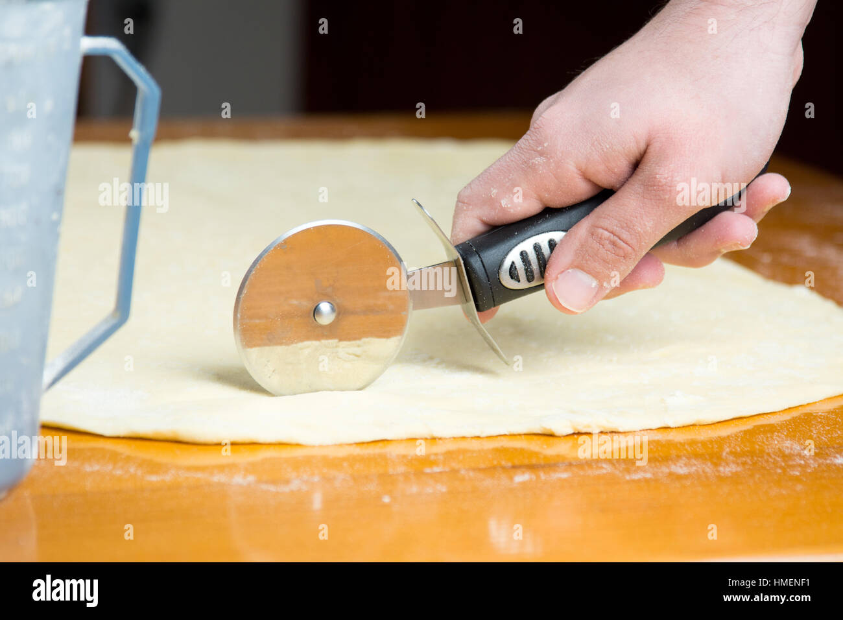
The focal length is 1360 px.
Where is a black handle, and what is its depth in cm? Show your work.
Position in the image: (535, 243)
Edge pixels: (467, 271), (766, 170)
Size in pixels = √((766 - 467)² + (271 - 170)²) = 316 px
True size ≈ 11.5 cm
Depth = focal length × true size / size in pixels = 1360 × 11.5 / 316 = 49.5 cm
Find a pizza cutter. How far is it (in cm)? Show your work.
Position in the image: (373, 292)
Edge pixels: (235, 335), (766, 166)
Size in pixels = √((766 - 235)² + (335 - 166)²) = 557 px
True size ≈ 19.6 cm
Depth = focal length × true size / size in pixels = 1360 × 19.6 / 557 = 47.9 cm
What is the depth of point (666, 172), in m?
0.483
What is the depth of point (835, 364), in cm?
54.1
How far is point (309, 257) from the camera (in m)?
0.466
